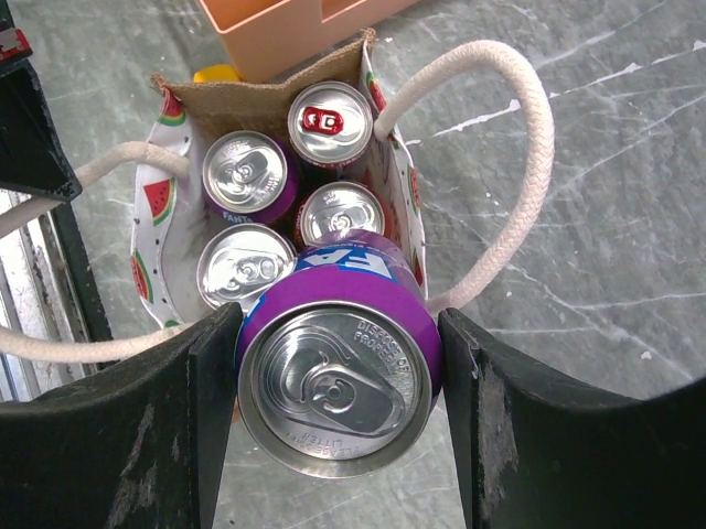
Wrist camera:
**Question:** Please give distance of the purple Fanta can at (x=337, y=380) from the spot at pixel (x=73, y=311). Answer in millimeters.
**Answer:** Estimated: 368 millimeters.

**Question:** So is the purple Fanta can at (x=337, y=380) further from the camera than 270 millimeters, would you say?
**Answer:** No

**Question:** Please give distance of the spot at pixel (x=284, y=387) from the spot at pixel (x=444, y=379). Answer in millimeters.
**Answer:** Somewhere around 49 millimeters.

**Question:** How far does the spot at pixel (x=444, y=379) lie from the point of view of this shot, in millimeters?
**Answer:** I'd say 133 millimeters.

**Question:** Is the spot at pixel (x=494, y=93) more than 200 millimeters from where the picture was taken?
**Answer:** Yes

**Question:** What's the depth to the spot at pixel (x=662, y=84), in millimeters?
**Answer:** Its depth is about 415 millimeters.

